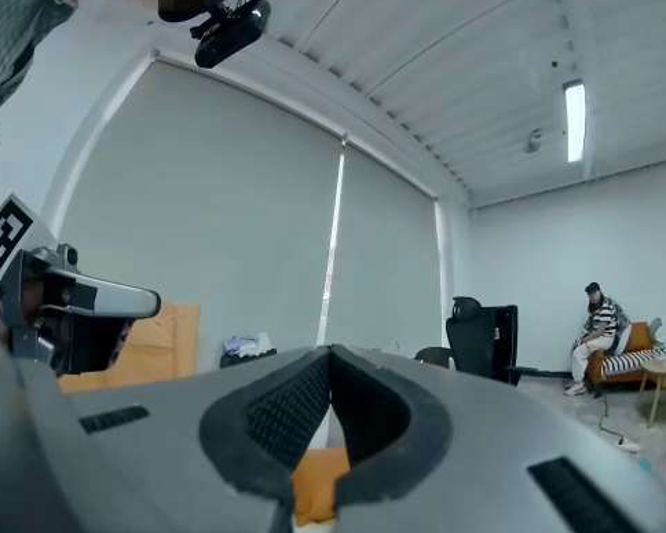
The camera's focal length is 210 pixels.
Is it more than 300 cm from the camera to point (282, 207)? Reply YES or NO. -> NO.
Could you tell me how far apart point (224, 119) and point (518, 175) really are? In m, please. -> 3.602 m.
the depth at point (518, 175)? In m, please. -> 2.233 m.
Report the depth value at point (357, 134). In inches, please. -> 66.6 in.
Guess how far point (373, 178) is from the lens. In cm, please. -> 194.8 cm.
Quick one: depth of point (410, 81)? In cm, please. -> 130.8 cm.
